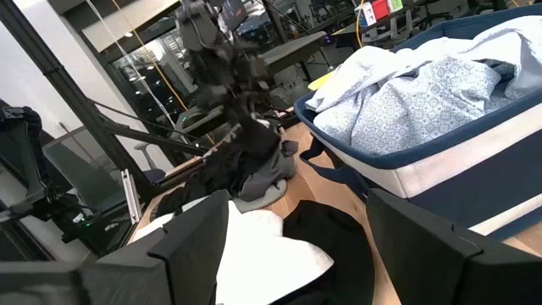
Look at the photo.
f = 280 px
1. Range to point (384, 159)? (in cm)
Point (384, 159) sits about 18.4 cm away.
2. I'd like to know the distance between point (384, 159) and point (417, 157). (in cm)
Roughly 2.0 cm in a straight line.
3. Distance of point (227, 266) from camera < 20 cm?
no
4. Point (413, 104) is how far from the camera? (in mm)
It's 253 mm away.
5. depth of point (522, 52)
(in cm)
About 23.2 cm from the camera.
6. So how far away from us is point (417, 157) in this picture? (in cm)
Roughly 17.6 cm.
